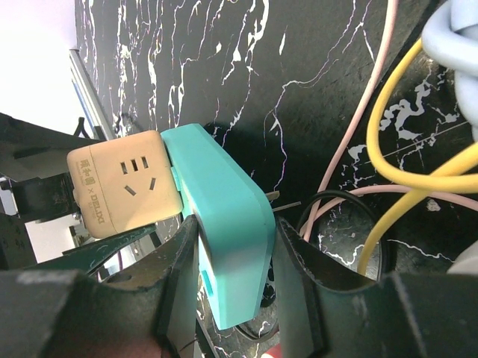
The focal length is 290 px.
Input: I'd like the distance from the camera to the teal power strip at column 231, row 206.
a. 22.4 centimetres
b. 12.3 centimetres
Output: b. 12.3 centimetres
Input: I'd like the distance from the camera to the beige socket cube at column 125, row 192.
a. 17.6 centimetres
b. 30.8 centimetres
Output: a. 17.6 centimetres
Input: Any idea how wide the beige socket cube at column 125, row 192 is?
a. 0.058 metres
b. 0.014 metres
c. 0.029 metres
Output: a. 0.058 metres
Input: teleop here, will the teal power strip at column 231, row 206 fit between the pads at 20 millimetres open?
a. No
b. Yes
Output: a. No
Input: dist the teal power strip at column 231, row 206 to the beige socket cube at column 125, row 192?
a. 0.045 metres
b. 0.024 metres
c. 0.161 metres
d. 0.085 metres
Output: d. 0.085 metres
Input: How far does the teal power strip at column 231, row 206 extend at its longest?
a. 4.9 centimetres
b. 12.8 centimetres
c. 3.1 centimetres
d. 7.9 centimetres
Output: b. 12.8 centimetres
